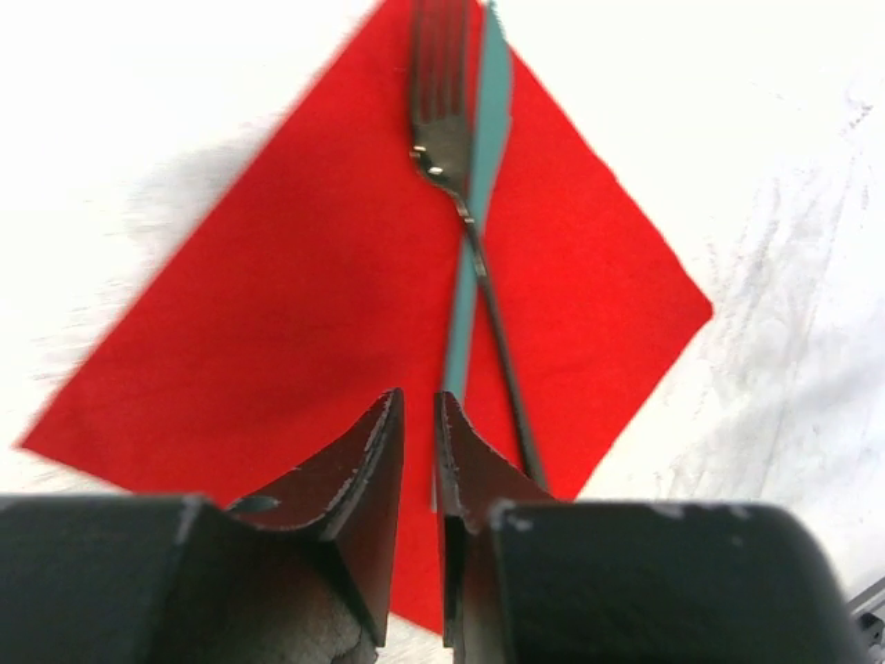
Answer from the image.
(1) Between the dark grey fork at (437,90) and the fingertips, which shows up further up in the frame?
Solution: the dark grey fork at (437,90)
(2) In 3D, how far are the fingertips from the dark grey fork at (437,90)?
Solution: 0.105 metres
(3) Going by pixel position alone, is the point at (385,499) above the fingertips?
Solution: no
